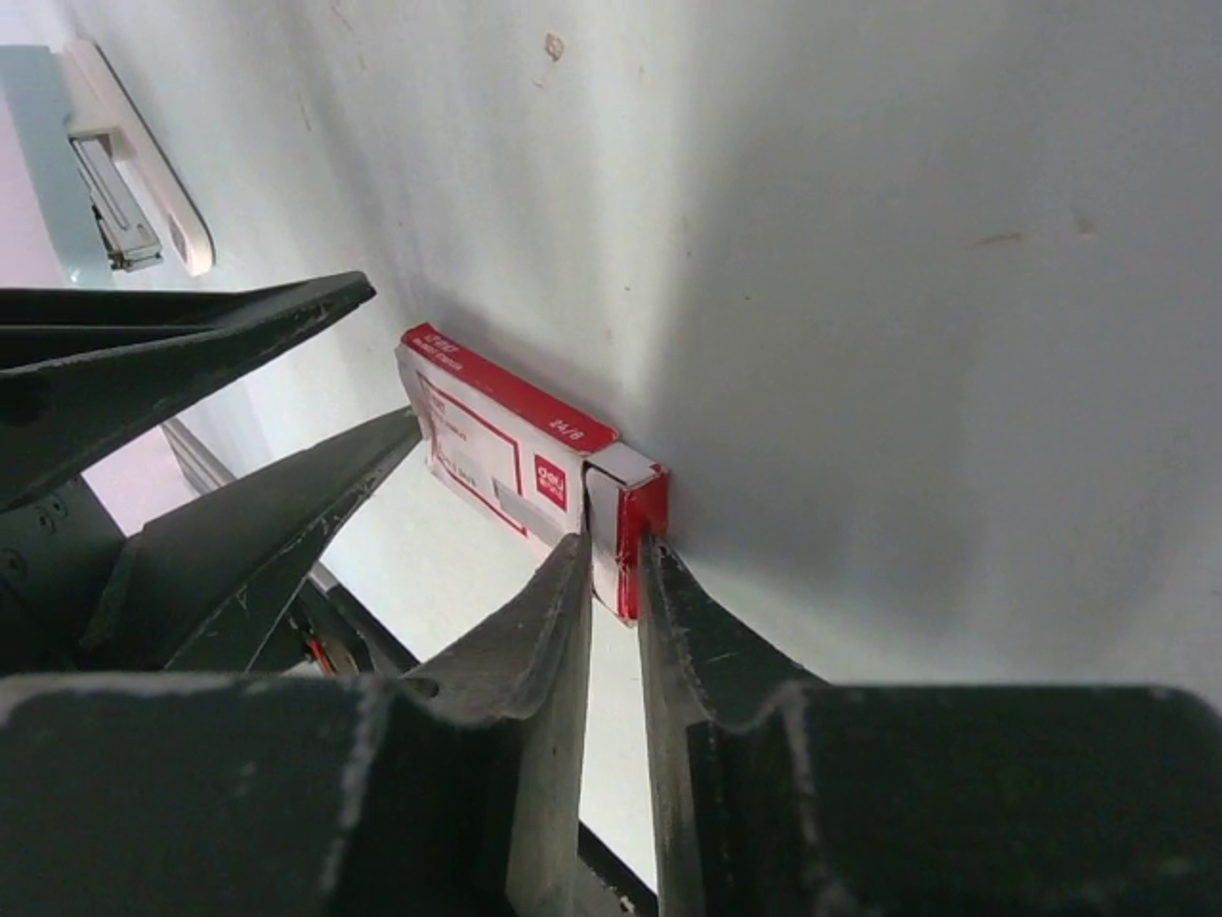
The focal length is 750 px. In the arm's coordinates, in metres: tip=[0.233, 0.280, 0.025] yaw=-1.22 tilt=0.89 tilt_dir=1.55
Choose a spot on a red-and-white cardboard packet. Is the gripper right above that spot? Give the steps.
Red-and-white cardboard packet: pixel (516, 449)
Going straight down, the gripper lands at: (613, 547)
Error right in the picture ≈ -0.025 m
Error up in the picture ≈ 0.012 m
Picture right, in the arm's axes = (cos(yaw), sin(yaw)) = (cos(-1.22), sin(-1.22)) = (0.344, -0.939)
Picture up, in the arm's axes = (-sin(yaw), cos(yaw)) = (0.939, 0.344)
Move = error right × picture right + error up × picture up = -0.025 × (0.344, -0.939) + 0.012 × (0.939, 0.344) = (0.003, 0.028) m
Goal = tip + move = (0.233, 0.280) + (0.003, 0.028) = (0.236, 0.308) m
Distance to move = √(0.003² + 0.028²) = 0.028 m
Lined up (within 0.02 m)? 0.028 ≥ 0.02, so no
